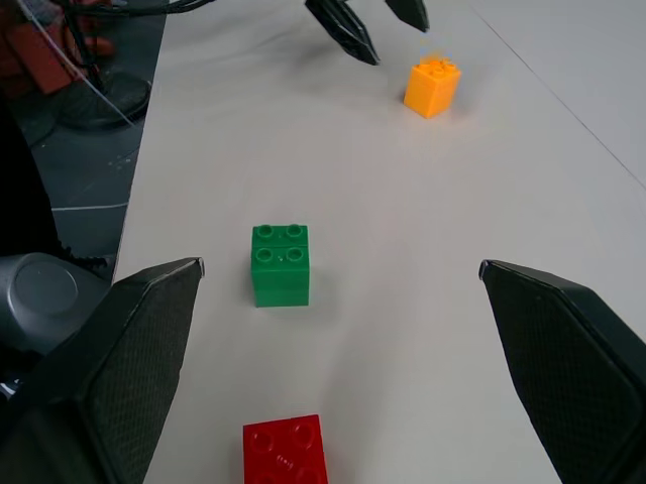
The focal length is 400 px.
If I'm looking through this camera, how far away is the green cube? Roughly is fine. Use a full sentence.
The green cube sits 8 inches from the camera.
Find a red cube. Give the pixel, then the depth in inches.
column 286, row 449, 6 inches
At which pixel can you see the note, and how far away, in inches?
I don't see the note anywhere in the frame.
